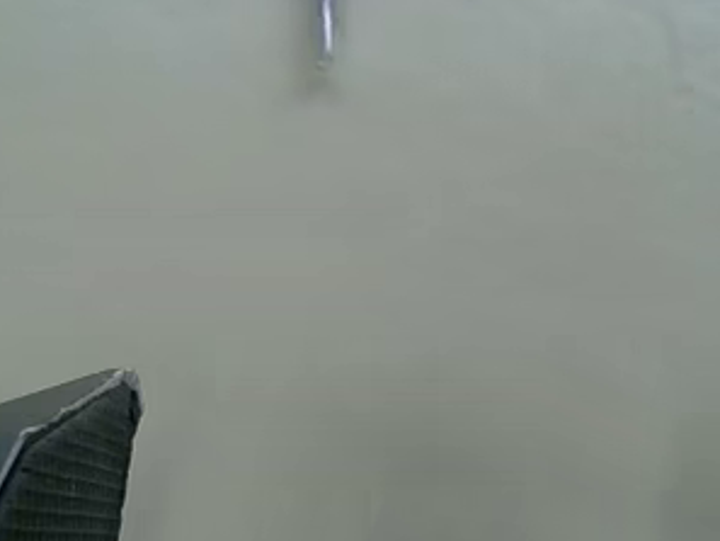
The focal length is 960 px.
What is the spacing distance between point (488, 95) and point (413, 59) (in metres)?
0.018

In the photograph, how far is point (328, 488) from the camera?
0.445 feet

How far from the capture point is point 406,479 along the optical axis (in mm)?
135

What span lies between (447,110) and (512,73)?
1.6cm

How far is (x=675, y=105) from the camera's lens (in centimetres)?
17.7

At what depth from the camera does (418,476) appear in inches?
5.33

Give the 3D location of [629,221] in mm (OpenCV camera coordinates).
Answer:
(45, -8, 162)

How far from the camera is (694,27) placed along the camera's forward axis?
0.189 meters

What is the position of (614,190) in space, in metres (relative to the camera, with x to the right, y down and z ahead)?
(0.044, -0.014, 0.166)

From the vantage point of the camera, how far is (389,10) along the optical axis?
0.198 metres

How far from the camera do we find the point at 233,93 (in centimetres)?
18.8

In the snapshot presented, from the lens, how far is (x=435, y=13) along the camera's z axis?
0.197 metres

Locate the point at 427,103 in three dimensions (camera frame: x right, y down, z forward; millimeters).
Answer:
(13, -32, 183)

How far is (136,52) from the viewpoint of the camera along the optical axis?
0.644 feet
